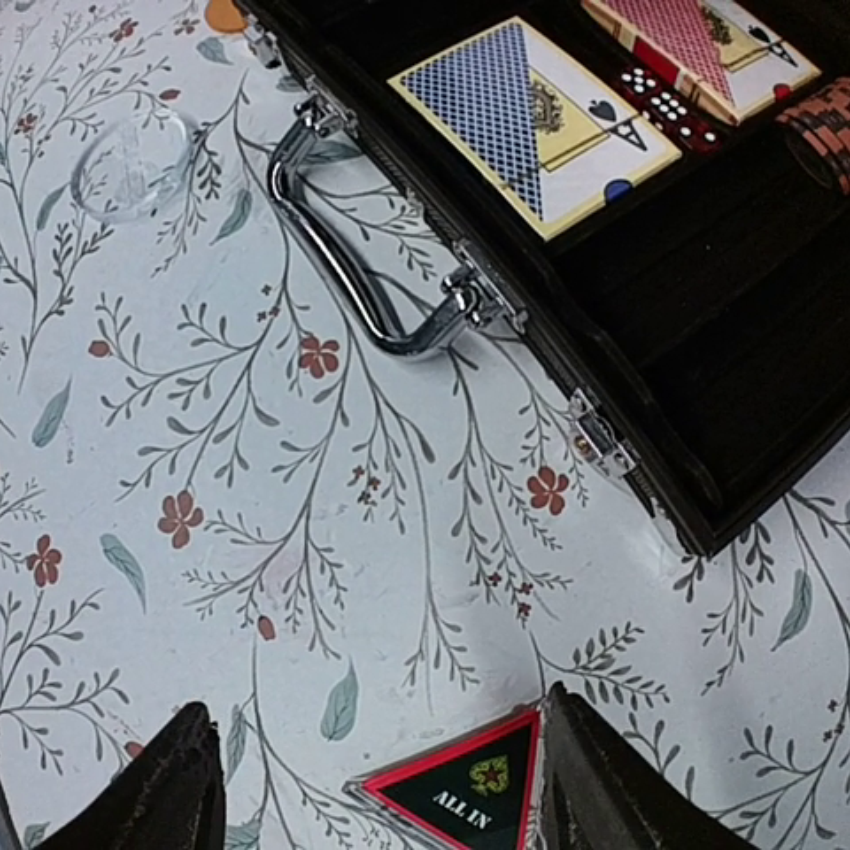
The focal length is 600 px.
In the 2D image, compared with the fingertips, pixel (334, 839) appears lower.
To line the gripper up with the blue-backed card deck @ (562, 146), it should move 2.5 in to the right and 3.7 in up.
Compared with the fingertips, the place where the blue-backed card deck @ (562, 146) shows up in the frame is higher.
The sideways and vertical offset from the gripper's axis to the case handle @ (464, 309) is 1.0 in to the right and 1.7 in up.
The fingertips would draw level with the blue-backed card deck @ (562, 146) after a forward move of 5.5 in.
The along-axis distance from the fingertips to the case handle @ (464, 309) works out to 4.3 in.
